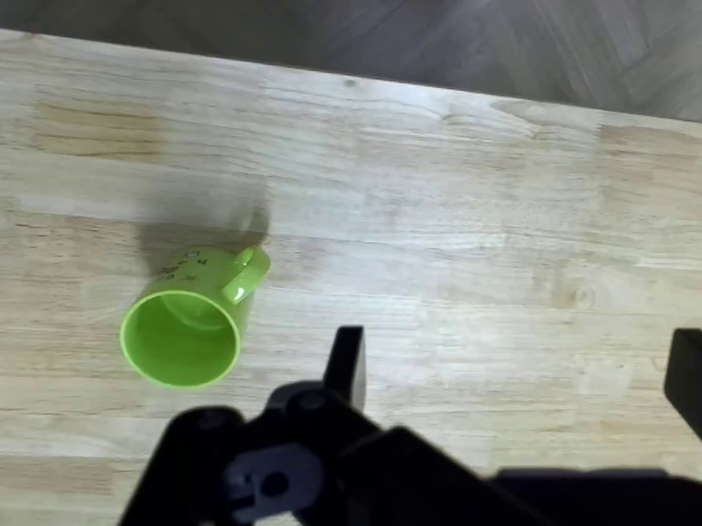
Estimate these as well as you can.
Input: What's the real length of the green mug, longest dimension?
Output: 4.7 inches
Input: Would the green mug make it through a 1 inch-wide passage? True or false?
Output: false
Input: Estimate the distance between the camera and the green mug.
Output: 19.5 inches
